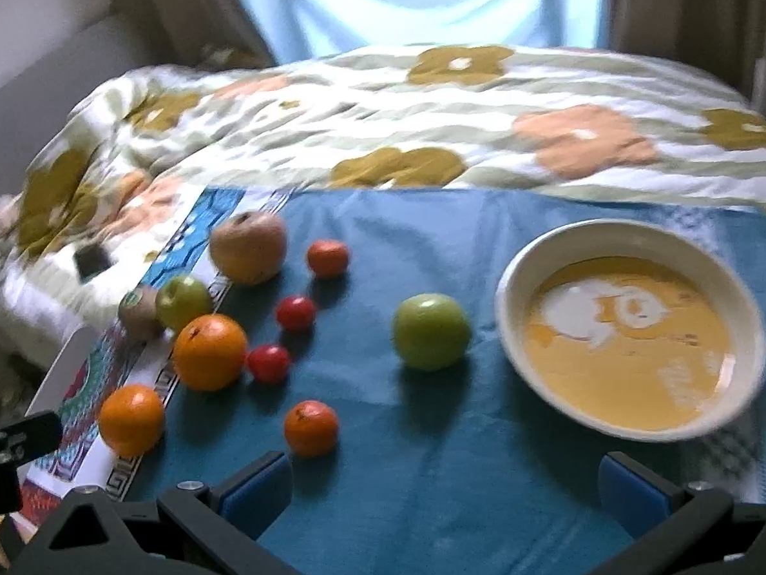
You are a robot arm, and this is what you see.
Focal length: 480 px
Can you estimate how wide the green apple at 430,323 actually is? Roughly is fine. It's about 5 cm across.
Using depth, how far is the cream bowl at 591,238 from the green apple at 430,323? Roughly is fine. 16 cm
